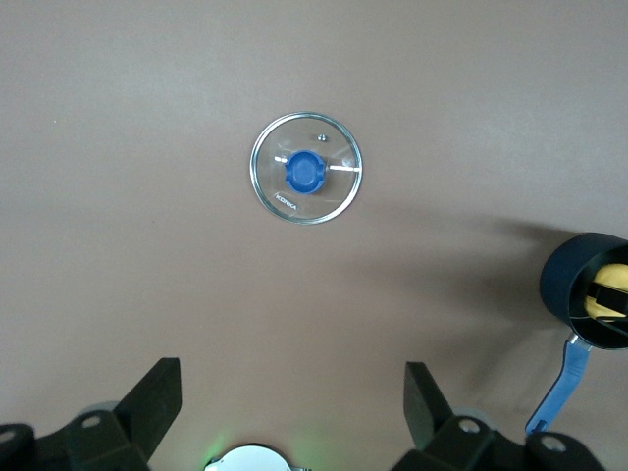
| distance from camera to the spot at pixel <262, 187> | 599 mm. |
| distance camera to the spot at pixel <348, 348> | 667 mm. |
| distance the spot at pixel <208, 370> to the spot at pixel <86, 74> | 517 mm. |
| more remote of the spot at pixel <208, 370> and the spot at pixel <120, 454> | The spot at pixel <208, 370>. |
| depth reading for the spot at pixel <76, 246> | 624 mm. |
